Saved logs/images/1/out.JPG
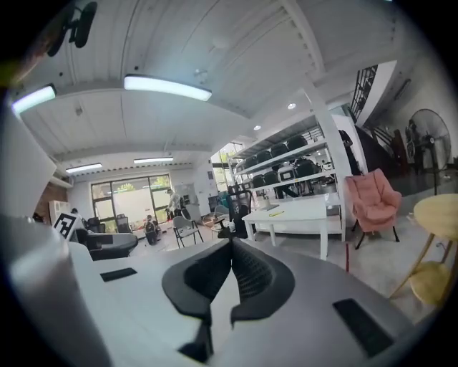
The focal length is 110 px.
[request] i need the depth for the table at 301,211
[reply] 0.95 metres
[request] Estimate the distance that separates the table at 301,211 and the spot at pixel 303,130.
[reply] 1.79 metres
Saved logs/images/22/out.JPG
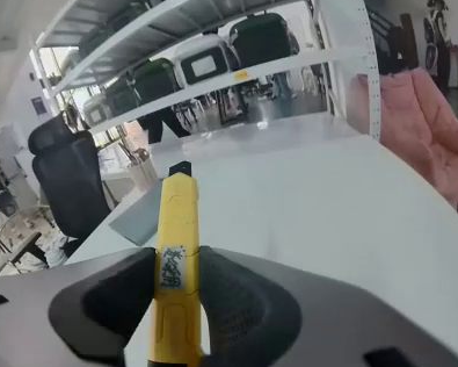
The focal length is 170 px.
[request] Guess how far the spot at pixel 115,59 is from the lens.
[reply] 0.98 metres
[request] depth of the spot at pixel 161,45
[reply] 1.14 metres
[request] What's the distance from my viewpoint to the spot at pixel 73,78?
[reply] 0.78 metres
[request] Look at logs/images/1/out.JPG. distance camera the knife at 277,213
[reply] 1.07 metres
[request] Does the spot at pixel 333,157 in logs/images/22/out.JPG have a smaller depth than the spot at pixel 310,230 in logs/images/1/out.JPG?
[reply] Yep
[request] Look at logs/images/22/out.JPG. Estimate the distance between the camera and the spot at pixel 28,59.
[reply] 2.07 metres
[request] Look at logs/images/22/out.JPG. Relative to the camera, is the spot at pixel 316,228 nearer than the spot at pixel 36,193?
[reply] Yep
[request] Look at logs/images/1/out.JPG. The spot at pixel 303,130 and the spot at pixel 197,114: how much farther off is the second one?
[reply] 0.54 metres
